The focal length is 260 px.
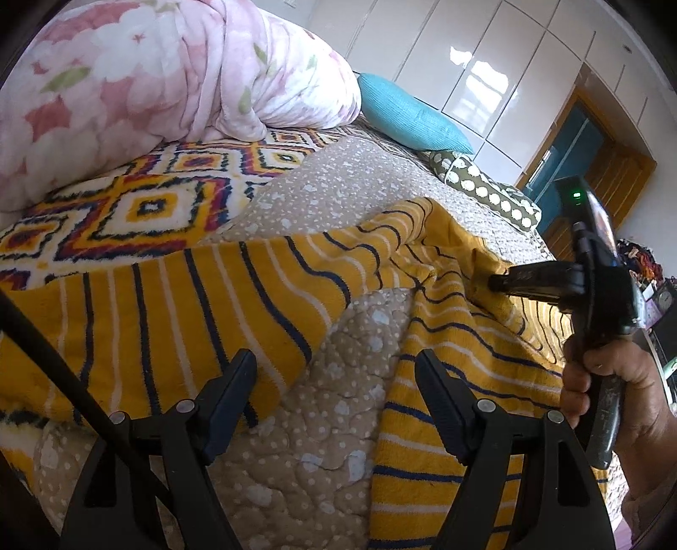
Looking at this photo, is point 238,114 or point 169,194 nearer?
point 169,194

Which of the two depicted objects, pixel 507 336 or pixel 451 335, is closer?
pixel 451 335

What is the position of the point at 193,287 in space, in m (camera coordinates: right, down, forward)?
(-0.089, 0.002, 0.144)

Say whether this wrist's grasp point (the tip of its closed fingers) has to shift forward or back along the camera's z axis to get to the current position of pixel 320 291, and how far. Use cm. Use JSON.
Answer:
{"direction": "forward", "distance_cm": 2.3}

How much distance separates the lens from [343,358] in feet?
0.538

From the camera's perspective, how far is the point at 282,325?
0.138m

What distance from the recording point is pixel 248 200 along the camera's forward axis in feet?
0.800

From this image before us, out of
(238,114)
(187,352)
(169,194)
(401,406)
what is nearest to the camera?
(187,352)

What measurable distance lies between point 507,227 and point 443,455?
27.70 inches

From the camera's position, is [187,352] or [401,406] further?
[401,406]

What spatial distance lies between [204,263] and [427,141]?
752 mm

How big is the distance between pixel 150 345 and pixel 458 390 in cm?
14.3

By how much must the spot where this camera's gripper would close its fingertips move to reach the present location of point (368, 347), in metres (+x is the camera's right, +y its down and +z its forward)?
(0.022, 0.010, 0.048)

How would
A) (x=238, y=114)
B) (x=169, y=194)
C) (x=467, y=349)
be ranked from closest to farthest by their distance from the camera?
1. (x=467, y=349)
2. (x=169, y=194)
3. (x=238, y=114)

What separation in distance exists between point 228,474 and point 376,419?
0.091 m

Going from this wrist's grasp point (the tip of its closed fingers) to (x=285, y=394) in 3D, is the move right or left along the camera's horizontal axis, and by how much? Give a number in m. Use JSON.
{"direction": "left", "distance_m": 0.028}

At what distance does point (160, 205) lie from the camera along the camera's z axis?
0.197 m

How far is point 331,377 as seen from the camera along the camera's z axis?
15.1 centimetres

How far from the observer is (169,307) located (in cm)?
12.9

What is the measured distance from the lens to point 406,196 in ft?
1.408

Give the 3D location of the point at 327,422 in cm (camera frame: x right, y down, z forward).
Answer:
(-0.5, 7.6, 12.8)

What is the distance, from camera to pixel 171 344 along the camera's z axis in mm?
114

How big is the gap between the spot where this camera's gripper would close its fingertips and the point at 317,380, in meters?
0.029

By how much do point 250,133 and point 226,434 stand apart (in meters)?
0.416

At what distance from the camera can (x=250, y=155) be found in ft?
1.100

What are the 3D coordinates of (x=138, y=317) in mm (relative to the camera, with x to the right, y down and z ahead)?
(-114, 20, 117)

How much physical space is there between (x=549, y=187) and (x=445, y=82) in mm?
2028
